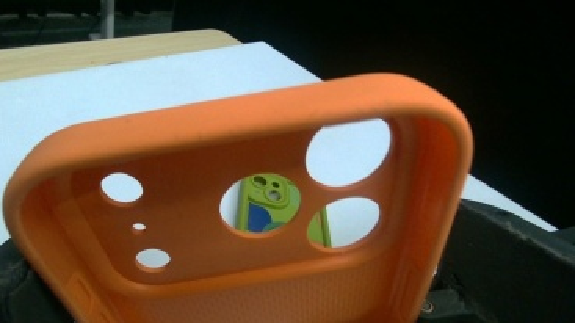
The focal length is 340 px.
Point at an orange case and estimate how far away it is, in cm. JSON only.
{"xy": [267, 304], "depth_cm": 9.5}
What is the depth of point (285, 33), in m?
1.259
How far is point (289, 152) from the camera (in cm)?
6.9
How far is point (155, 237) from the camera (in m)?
0.080
